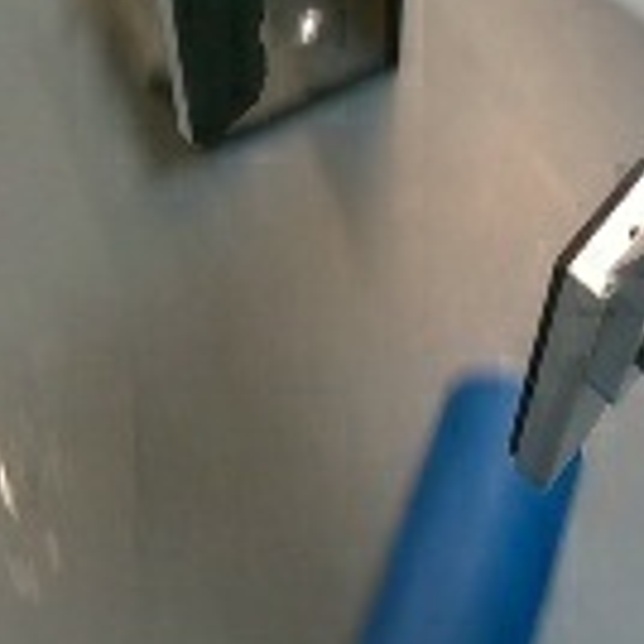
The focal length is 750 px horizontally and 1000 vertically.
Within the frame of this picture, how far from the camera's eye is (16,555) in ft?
0.709

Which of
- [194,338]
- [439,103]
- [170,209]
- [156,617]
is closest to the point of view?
[156,617]

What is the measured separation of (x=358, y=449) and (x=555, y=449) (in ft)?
0.346

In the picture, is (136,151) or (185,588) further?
(136,151)

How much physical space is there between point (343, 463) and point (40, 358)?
0.346ft

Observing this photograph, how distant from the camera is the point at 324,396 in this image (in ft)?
0.793

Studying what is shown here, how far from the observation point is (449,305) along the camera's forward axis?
0.850 ft

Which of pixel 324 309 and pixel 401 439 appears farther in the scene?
pixel 324 309

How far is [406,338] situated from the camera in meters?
0.252

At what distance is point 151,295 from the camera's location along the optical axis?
0.865ft

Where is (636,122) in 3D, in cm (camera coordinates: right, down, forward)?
(12.7, -6.0, 30.4)

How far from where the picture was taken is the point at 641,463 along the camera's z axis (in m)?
0.226

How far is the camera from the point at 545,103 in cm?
31.0

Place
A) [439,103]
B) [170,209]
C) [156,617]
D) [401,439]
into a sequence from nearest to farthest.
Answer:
[156,617]
[401,439]
[170,209]
[439,103]

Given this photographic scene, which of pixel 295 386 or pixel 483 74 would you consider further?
pixel 483 74

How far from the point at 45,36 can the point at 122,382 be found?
154mm

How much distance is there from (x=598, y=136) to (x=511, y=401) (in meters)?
0.143

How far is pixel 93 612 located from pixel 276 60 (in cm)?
18.4

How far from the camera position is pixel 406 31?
0.336 meters

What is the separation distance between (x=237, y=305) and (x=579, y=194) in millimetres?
132

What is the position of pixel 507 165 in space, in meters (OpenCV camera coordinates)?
(0.072, -0.045, 0.292)

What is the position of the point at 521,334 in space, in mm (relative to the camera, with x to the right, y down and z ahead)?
(67, 3, 252)

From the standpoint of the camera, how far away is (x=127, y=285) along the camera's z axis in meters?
0.266
